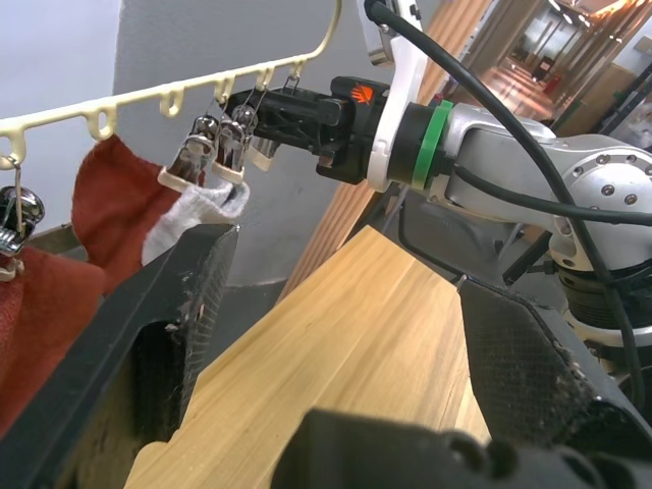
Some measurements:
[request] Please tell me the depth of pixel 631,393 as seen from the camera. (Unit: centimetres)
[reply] about 22.4cm
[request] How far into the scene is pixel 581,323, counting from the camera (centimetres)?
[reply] about 23.8cm
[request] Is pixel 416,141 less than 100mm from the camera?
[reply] no
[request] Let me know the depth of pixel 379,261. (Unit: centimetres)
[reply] about 59.6cm
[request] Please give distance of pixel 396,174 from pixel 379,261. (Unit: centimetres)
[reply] about 38.1cm
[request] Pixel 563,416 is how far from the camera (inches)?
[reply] about 2.6in
